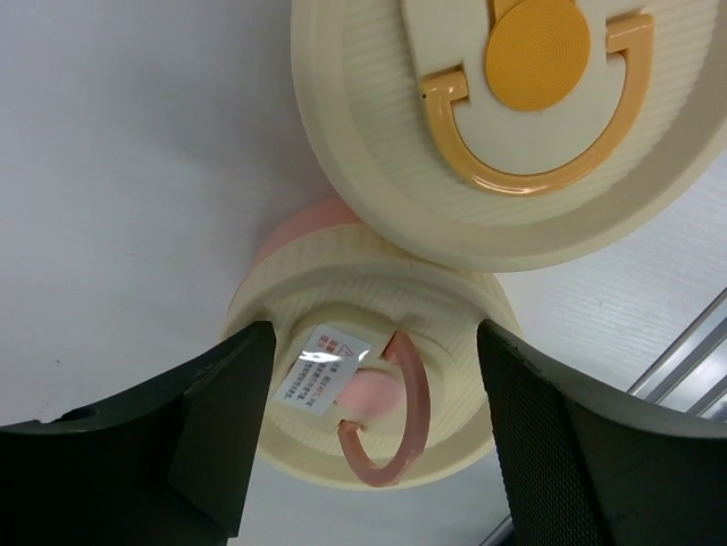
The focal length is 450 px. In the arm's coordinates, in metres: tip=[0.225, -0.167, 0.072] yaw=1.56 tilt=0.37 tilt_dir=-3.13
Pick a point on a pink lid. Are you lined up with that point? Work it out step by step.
Pink lid: at (364, 398)
Going straight down, the gripper lands at: (372, 330)
Gap right in the image ≈ -0.004 m
Gap up in the image ≈ -0.027 m
Image right, in the arm's axes = (cos(yaw), sin(yaw)) = (cos(1.56), sin(1.56)) = (0.011, 1.000)
Image up, in the arm's axes = (-sin(yaw), cos(yaw)) = (-1.000, 0.011)
Move = gap right · image right + gap up · image up = -0.004 · (0.011, 1.000) + (-0.027) · (-1.000, 0.011) = (0.027, -0.004) m
Target = tip + move = (0.225, -0.167) + (0.027, -0.004) = (0.252, -0.171) m
Length of the move = √(0.027² + (-0.004)²) = 0.027 m
Lined up (within 0.02 m)? 0.027 ≥ 0.02, so no
